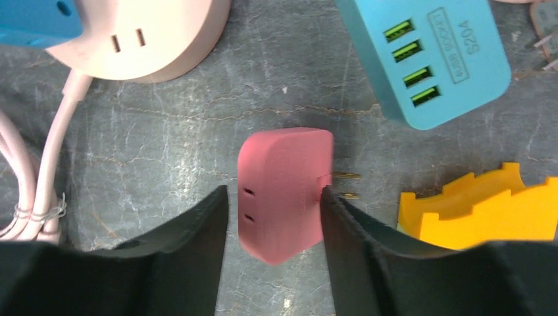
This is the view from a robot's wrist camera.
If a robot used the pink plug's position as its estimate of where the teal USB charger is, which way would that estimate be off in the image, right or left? left
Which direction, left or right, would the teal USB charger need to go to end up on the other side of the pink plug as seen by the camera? left
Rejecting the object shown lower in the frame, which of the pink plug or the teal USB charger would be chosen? the teal USB charger
